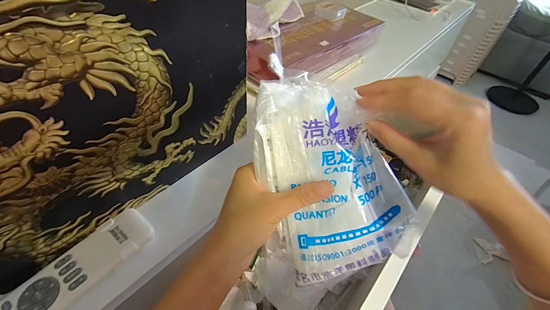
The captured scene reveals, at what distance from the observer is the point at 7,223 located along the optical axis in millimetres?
203

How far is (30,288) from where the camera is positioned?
0.735 feet

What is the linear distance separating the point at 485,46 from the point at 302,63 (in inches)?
86.51

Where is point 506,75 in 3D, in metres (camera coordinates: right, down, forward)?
(1.893, -0.649, 2.165)

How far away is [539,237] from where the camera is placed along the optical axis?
222mm

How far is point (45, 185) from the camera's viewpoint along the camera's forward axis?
0.206m

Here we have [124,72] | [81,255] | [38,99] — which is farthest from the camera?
[81,255]

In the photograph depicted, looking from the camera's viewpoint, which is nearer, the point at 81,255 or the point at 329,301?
the point at 81,255

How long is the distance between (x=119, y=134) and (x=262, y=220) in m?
0.145

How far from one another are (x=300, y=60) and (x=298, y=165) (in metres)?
0.239

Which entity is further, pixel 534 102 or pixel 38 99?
pixel 534 102

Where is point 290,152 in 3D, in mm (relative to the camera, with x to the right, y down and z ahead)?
(15, -3, 253)

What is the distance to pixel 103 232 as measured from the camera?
0.848ft

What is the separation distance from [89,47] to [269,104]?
13.5cm

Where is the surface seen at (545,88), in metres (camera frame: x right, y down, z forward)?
(2.101, -0.512, 2.058)

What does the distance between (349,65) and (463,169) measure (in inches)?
14.68

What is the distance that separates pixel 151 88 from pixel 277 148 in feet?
0.408

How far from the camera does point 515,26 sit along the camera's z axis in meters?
1.940

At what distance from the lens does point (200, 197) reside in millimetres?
311

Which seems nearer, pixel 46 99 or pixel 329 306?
pixel 46 99

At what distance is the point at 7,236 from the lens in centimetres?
20.8

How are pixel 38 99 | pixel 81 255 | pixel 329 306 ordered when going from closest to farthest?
pixel 38 99, pixel 81 255, pixel 329 306

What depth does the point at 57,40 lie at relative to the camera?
167mm
